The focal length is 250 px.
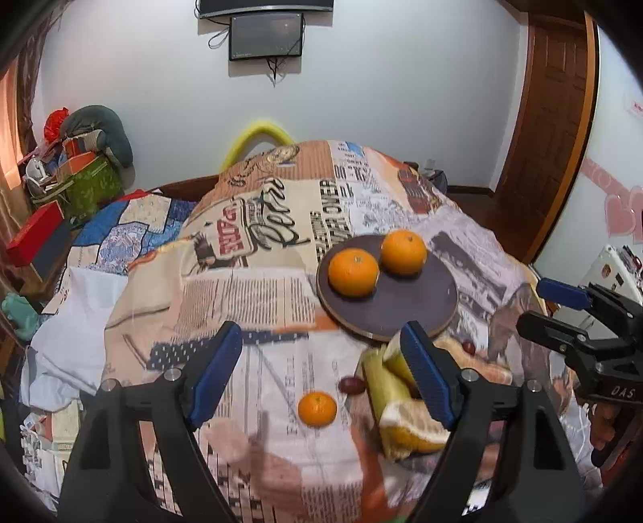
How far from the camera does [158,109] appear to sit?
1.020 meters

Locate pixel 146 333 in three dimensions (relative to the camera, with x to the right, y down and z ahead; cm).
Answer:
(-23.2, 9.7, 25.5)

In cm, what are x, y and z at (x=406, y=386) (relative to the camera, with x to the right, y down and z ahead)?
(7.8, 11.6, 19.8)

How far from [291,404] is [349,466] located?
8.0cm

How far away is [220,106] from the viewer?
114.8 centimetres

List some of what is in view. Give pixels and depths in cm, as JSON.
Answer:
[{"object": "cloth", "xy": [281, 305], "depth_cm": 29.2}, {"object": "small orange", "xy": [317, 408], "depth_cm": 18.0}, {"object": "grape", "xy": [350, 384], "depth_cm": 21.4}]

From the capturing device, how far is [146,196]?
77.6 cm

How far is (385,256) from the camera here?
0.334 meters

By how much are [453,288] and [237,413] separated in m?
0.307

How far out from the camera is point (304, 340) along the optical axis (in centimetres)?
25.7

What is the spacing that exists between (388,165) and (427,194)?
17.5cm

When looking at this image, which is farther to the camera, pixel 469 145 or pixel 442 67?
pixel 469 145

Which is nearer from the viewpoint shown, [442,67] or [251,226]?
[251,226]

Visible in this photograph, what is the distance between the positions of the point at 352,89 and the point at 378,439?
5.338ft

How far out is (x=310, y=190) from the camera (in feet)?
1.861

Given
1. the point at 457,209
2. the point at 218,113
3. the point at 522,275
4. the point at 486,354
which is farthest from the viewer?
the point at 218,113

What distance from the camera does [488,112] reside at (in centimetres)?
146.0

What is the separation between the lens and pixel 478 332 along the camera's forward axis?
10.61 inches
